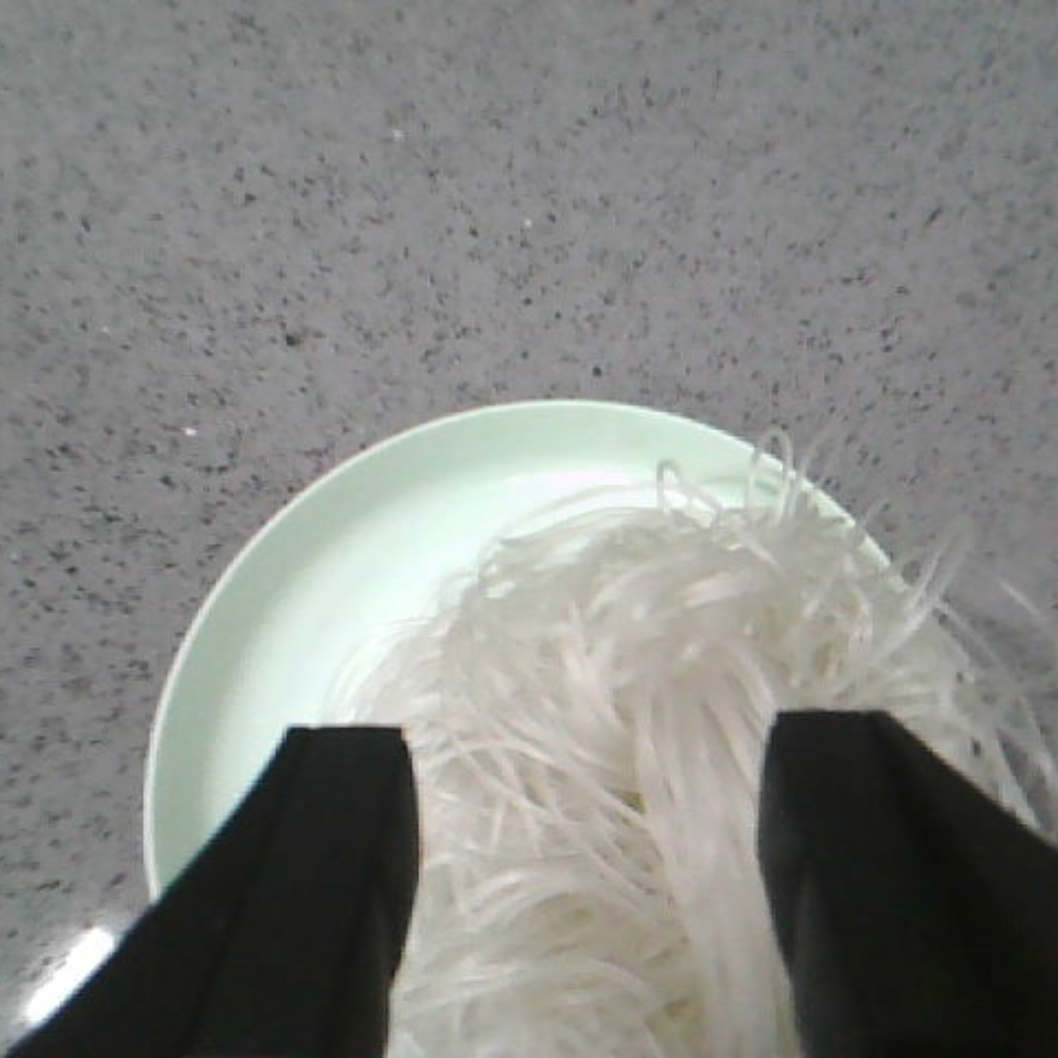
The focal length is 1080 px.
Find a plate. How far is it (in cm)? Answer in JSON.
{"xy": [355, 560], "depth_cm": 27.7}
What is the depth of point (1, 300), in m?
0.33
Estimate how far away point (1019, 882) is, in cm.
7.5
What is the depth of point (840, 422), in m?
0.30
